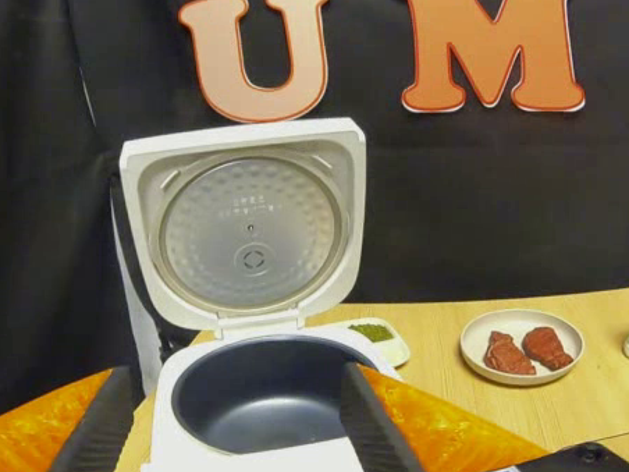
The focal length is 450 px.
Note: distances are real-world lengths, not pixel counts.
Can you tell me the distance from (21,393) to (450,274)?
0.93 metres

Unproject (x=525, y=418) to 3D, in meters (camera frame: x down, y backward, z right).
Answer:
(0.279, -0.505, 0.294)

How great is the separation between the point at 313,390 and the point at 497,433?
18.16 inches

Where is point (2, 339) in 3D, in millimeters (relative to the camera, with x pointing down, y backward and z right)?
(248, -686, -589)

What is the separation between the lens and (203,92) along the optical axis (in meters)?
0.89

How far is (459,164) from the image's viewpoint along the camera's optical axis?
0.80 metres

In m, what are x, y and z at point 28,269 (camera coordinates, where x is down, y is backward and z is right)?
(0.091, -0.768, -0.575)

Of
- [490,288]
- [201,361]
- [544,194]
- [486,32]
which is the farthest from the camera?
[490,288]

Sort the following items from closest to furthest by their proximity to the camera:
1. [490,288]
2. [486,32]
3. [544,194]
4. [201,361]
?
1. [201,361]
2. [486,32]
3. [544,194]
4. [490,288]

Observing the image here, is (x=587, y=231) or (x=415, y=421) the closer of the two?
(x=415, y=421)

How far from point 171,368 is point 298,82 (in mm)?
638

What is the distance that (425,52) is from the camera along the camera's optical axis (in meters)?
0.73

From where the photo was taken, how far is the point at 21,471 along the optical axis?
7.1 cm

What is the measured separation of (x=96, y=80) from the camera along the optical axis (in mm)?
948

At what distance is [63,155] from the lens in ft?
2.85

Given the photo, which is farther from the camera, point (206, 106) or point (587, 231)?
point (206, 106)

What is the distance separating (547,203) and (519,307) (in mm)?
224

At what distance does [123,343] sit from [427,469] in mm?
1207

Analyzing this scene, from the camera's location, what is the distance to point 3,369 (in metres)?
0.68

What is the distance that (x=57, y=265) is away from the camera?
85.9 cm

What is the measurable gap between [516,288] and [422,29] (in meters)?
0.60

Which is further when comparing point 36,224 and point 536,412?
point 36,224

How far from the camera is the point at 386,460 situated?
0.10 meters
